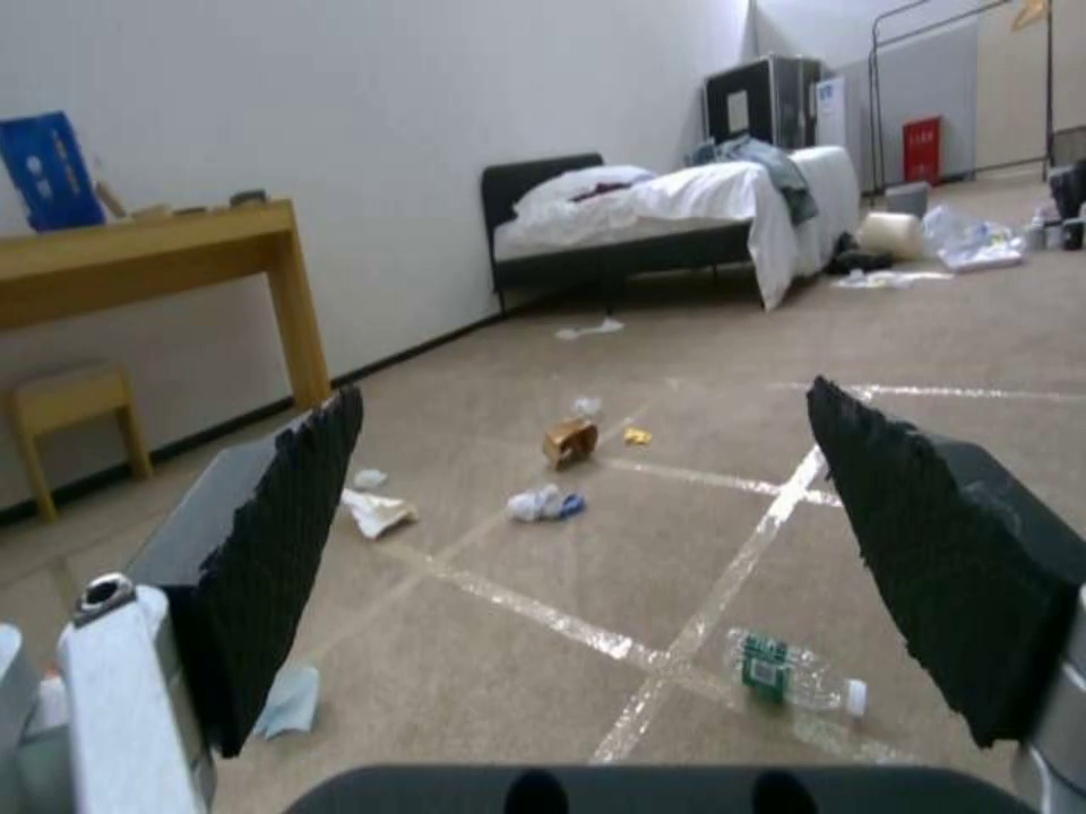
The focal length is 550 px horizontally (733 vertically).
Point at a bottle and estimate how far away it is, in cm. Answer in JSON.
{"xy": [786, 674], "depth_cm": 73.8}
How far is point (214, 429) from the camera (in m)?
2.71
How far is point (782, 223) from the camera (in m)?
2.68
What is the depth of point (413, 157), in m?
3.54
